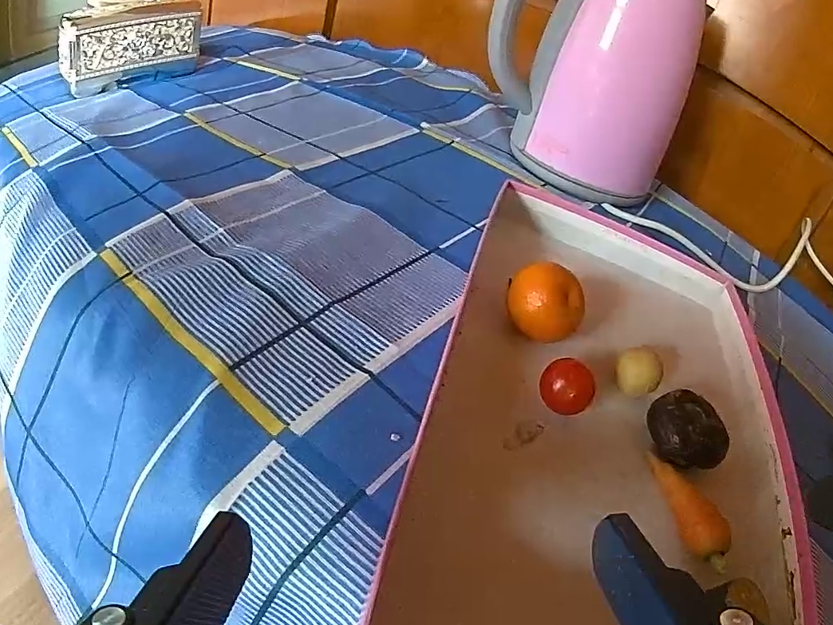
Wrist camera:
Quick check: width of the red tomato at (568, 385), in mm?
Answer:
26 millimetres
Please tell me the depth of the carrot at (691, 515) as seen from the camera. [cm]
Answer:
18.0 centimetres
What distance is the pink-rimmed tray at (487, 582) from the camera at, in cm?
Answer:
16.2 centimetres
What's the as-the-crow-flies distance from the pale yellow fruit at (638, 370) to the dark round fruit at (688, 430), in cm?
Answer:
4.0 centimetres
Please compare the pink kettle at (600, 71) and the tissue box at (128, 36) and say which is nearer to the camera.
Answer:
the pink kettle
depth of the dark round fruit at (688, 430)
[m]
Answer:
0.203 metres
